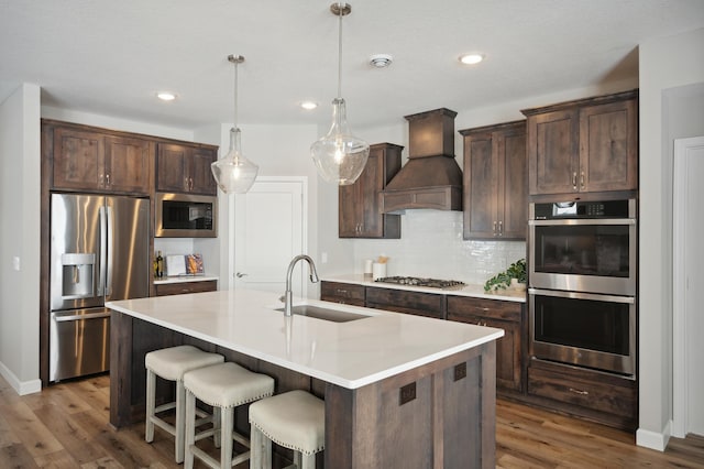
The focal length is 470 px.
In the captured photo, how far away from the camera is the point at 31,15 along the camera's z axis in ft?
9.08

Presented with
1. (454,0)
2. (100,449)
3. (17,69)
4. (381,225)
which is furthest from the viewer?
(381,225)

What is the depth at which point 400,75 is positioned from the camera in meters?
3.78

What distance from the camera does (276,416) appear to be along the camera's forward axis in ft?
6.99

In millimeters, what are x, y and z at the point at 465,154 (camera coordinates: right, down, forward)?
(1104, -774, 4555)

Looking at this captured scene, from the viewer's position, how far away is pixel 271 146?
18.2 ft

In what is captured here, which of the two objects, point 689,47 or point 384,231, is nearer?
point 689,47

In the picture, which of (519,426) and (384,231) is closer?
(519,426)

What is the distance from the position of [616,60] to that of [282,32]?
7.94ft

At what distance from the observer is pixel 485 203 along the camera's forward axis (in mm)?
4434

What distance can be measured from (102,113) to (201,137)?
1.13 metres

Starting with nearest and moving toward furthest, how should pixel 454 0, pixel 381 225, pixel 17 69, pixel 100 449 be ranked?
1. pixel 454 0
2. pixel 100 449
3. pixel 17 69
4. pixel 381 225

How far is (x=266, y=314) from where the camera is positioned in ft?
9.70

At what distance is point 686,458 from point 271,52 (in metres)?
3.85

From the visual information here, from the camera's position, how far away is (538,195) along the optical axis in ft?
12.5

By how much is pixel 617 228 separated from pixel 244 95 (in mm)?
3305

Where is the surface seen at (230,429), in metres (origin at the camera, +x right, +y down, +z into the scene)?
(-0.63, 1.01, 2.44)

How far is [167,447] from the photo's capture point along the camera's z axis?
307 cm

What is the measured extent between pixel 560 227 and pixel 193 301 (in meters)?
2.87

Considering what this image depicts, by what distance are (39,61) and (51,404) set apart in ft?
8.86

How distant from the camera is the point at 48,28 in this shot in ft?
9.62

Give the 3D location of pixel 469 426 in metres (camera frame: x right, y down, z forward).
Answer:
(0.59, 0.97, 2.37)

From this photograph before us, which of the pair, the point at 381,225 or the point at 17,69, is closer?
the point at 17,69
